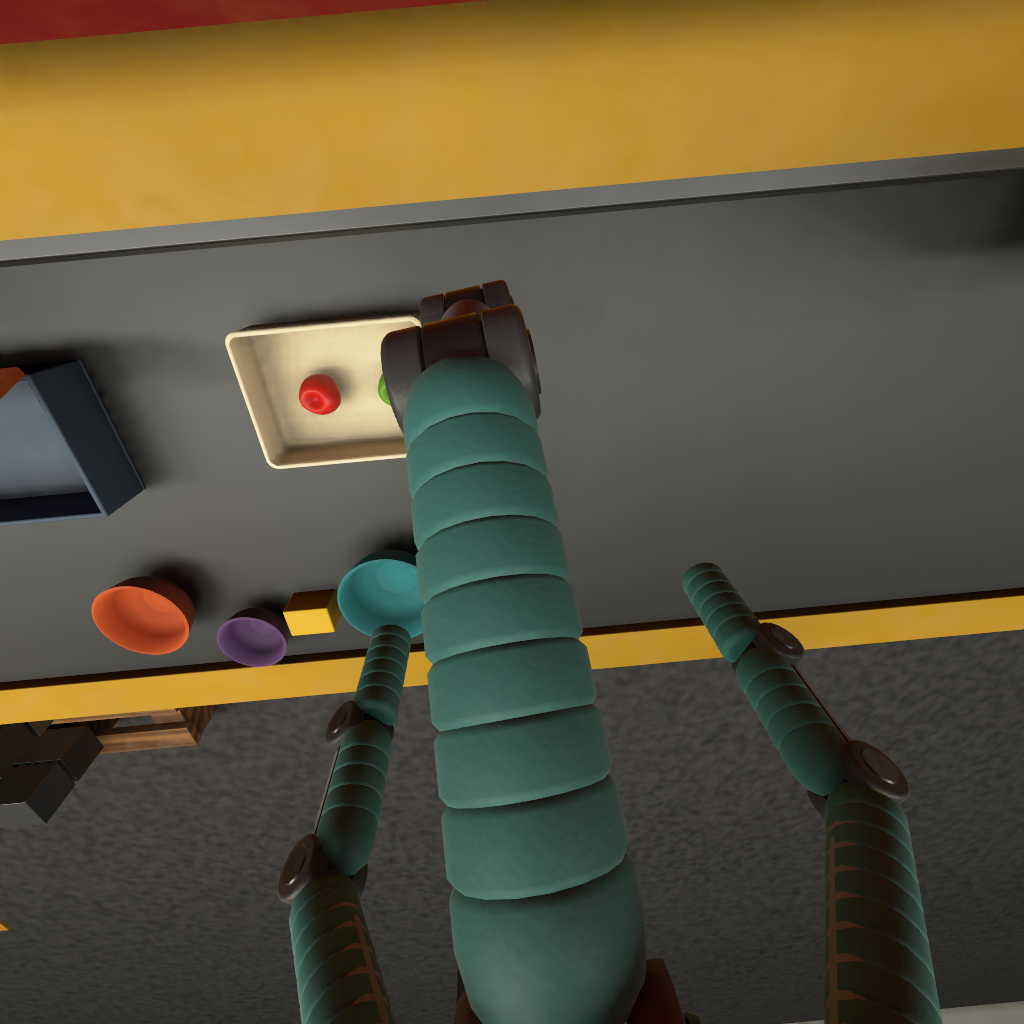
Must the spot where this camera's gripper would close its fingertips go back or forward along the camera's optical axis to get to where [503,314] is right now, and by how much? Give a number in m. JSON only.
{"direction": "back", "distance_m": 0.117}

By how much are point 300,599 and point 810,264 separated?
1.994ft

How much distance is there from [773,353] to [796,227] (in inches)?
4.07

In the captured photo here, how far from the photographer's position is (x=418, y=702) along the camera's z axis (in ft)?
6.097

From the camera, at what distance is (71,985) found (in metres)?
2.903

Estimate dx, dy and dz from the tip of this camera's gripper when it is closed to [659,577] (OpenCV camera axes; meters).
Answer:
(0.172, 0.071, 0.411)

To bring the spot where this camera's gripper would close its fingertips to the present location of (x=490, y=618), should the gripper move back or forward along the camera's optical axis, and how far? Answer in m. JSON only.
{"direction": "back", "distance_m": 0.133}

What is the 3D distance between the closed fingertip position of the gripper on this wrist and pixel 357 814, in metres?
0.098

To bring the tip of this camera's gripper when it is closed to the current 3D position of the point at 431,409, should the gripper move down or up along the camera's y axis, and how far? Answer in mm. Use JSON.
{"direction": "up", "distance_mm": 18}

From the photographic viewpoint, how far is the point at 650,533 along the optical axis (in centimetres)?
55.5

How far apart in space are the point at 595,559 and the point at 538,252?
1.066ft

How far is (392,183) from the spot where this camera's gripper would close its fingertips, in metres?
0.257

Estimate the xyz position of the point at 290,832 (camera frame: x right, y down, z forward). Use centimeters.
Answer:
(-101.5, 146.8, 223.8)

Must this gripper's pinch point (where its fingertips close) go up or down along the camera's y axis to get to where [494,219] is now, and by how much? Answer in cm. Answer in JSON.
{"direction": "up", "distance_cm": 21.1}

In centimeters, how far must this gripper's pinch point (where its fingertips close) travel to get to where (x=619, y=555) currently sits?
41.2

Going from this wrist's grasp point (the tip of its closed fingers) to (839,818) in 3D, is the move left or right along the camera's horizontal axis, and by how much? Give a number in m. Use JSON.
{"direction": "right", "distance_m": 0.068}

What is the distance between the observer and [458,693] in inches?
1.64

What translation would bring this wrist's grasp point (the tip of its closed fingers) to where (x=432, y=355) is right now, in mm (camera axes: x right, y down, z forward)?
(-15, -26, -118)

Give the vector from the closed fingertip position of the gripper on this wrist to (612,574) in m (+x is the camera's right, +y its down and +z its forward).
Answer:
(0.114, 0.067, 0.405)

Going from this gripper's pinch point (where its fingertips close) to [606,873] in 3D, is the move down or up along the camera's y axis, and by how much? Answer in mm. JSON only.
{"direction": "down", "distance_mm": 20}
